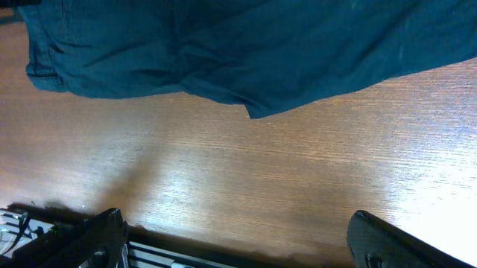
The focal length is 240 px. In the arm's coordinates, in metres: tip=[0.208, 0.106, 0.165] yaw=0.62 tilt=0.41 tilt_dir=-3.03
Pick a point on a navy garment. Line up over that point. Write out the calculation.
Navy garment: pixel (270, 55)
Spot straight below the gripper: (296, 129)
Gap right in the image ≈ -0.025 m
Gap up in the image ≈ 0.075 m
Image right, in the arm's axes = (cos(yaw), sin(yaw)) = (cos(0.62), sin(0.62)) = (0.814, 0.581)
Image up, in the arm's axes = (-sin(yaw), cos(yaw)) = (-0.581, 0.814)
Move = gap right × image right + gap up × image up = -0.025 × (0.814, 0.581) + 0.075 × (-0.581, 0.814) = (-0.064, 0.047) m
Target = tip + move = (0.208, 0.106) + (-0.064, 0.047) = (0.144, 0.153) m
Length of the move = √((-0.064)² + 0.047²) = 0.079 m
Already lined up (within 0.02 m)? 0.079 ≥ 0.02, so no
